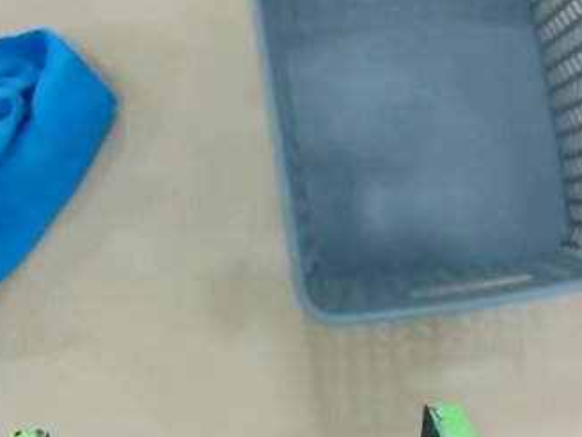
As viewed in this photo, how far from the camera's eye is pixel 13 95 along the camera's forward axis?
44.9 centimetres

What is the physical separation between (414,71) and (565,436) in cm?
31.8

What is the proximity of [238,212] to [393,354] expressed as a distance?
16.2 cm

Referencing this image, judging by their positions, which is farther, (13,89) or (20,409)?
(20,409)

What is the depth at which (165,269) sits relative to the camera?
499 millimetres

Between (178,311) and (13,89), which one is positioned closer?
(13,89)

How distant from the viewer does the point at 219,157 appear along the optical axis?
49.8 cm

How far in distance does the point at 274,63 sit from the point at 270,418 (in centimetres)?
27.3

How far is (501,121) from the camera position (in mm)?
483

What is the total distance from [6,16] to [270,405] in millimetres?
402

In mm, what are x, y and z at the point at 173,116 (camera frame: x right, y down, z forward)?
(-93, -81, 501)

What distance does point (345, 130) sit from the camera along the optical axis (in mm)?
489

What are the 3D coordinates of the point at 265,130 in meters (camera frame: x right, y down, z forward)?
(-0.020, -0.068, 0.496)

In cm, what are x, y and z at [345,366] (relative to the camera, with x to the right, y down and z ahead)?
(4.2, 11.4, 49.0)

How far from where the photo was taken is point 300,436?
1.613 ft

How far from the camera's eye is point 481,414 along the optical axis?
48.3 centimetres

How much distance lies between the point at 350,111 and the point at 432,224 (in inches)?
4.19

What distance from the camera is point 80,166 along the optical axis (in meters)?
0.491

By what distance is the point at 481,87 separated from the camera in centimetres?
48.4

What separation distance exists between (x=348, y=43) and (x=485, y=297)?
9.06 inches
